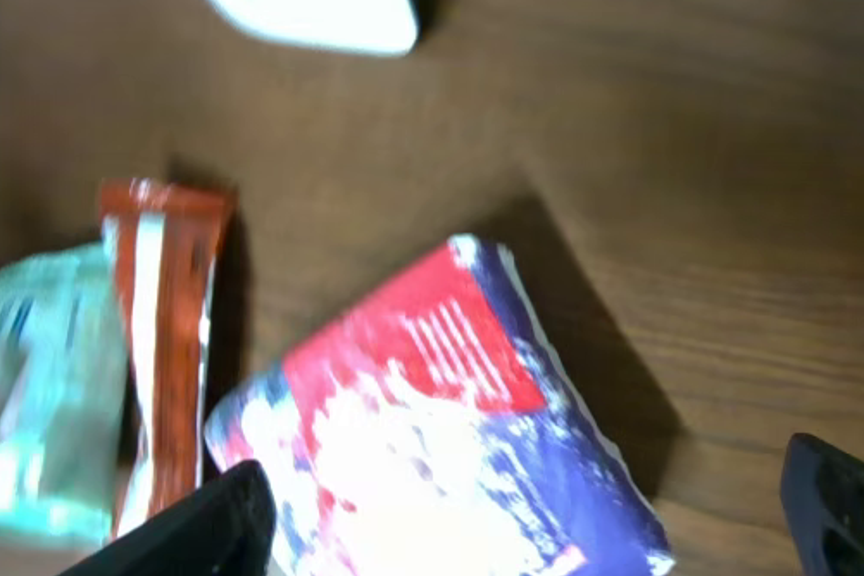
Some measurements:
> For this image, determine the depth of the teal packet.
The camera depth at the teal packet is 22.0 centimetres.
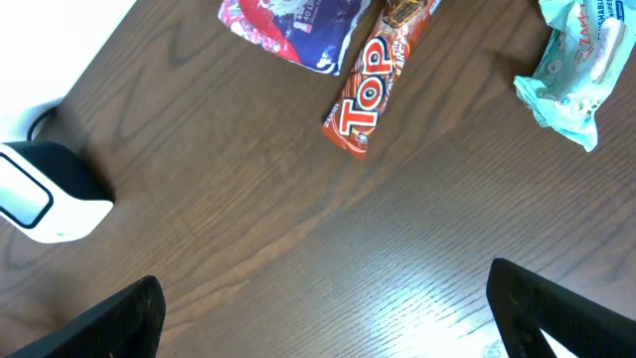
> For this image, determine the depth of the orange-red snack packet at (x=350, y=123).
The camera depth at the orange-red snack packet is 29.6 centimetres.
